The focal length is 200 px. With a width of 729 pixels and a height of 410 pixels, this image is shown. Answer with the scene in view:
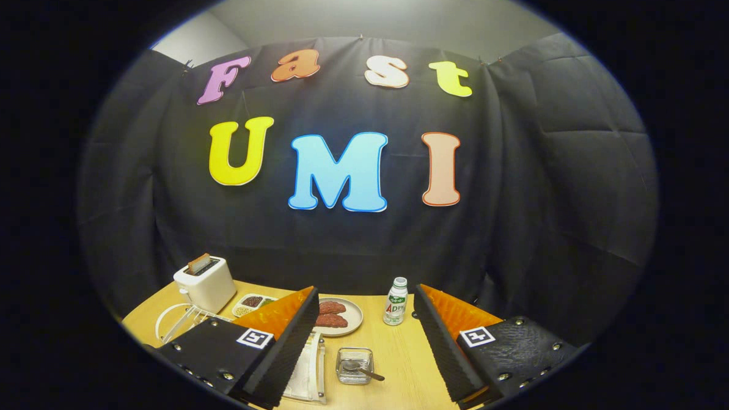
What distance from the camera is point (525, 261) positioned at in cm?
57.1

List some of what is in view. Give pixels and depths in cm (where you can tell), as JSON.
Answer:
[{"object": "small white bottle", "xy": [396, 301], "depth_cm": 47.5}, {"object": "white wire dish rack", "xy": [179, 321]}, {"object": "wooden table", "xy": [399, 354], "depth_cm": 35.6}, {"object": "small clear square basket", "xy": [354, 365]}, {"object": "white toaster", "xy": [205, 283]}]

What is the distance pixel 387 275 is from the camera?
72.4 centimetres

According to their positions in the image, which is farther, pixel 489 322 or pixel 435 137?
pixel 435 137

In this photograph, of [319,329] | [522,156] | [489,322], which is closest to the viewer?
[489,322]

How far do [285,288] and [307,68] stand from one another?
106.8 centimetres

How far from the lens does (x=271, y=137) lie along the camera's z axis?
65.9 centimetres

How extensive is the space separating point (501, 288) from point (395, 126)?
892 mm

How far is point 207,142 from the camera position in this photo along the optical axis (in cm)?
63.5

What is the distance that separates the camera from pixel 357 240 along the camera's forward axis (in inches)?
27.80

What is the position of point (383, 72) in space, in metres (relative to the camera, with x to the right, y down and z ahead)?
(0.072, -0.620, 0.641)

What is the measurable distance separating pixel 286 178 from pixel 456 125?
2.256ft

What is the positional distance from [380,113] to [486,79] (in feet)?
2.060

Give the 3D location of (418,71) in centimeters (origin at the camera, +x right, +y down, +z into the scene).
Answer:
(22.2, -65.6, 64.5)

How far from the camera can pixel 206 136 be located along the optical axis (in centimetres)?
63.1

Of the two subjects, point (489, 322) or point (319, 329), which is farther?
point (319, 329)

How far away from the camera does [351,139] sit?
66.8 cm

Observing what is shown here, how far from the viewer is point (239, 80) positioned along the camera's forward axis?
2.009 feet
